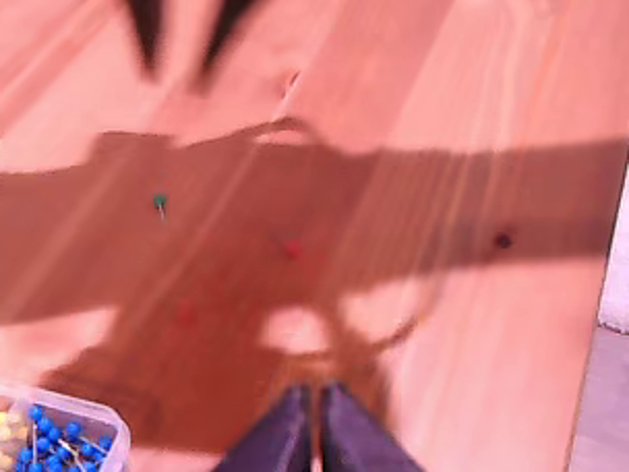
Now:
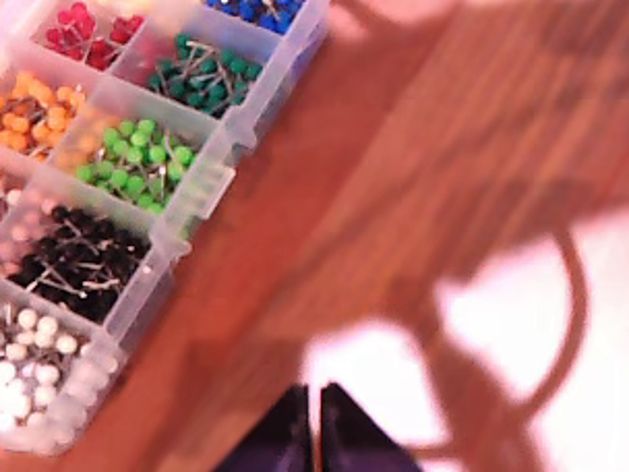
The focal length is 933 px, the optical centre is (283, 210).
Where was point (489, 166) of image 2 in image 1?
out of view
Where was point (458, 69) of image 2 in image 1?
out of view
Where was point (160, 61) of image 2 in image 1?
out of view
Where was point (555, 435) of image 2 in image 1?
out of view
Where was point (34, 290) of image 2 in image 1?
out of view
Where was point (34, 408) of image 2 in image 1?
out of view
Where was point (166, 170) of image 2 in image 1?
out of view
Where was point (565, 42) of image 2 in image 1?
hidden
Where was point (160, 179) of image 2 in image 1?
out of view
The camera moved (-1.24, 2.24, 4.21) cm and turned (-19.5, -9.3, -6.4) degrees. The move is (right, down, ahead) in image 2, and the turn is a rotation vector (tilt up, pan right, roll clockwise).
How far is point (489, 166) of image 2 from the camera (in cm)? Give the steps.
Match in image 1: out of view, so can't triangulate
Depth by eye ≈ 20.7 cm
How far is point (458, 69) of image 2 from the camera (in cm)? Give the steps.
Match in image 1: out of view, so can't triangulate
Depth by eye ≈ 21.9 cm
